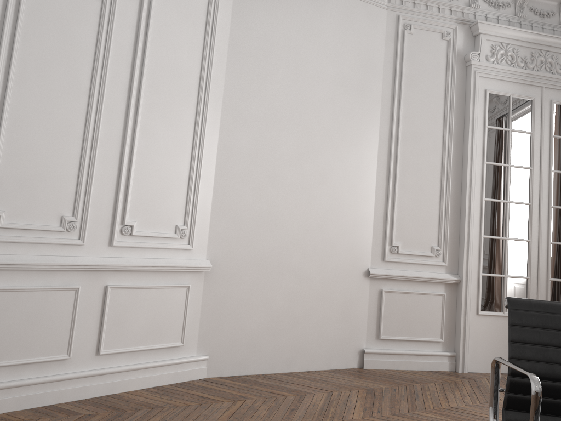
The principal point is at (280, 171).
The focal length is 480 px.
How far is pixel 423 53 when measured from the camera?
443 centimetres

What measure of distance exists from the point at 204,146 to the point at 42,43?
1219 millimetres

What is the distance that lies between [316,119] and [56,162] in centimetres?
202

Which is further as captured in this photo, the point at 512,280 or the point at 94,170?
the point at 512,280

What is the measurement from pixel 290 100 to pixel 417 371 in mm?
2489

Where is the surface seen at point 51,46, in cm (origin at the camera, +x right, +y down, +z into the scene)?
(-131, -71, 278)

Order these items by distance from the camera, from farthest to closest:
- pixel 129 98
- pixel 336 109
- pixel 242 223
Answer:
1. pixel 336 109
2. pixel 242 223
3. pixel 129 98

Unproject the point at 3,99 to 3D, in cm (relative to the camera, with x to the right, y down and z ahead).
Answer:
(-149, -38, 260)

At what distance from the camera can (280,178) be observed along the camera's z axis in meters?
3.78

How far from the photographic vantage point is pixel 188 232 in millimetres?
3367

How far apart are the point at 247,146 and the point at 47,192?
145 centimetres

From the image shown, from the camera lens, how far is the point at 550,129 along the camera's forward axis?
15.0 feet

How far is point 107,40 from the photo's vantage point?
3.00 metres

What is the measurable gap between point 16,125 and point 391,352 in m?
3.27

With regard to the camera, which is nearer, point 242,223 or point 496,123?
point 242,223

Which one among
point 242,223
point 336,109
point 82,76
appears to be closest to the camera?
point 82,76

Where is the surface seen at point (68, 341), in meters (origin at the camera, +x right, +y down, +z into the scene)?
(-1.22, 0.98, 2.78)

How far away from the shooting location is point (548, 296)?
4381 millimetres

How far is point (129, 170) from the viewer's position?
10.1 ft

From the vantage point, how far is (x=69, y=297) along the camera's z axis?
9.16 feet

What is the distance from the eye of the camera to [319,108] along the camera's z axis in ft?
13.1

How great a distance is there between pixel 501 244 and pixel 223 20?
3.09 metres

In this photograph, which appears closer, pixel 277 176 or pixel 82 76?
pixel 82 76
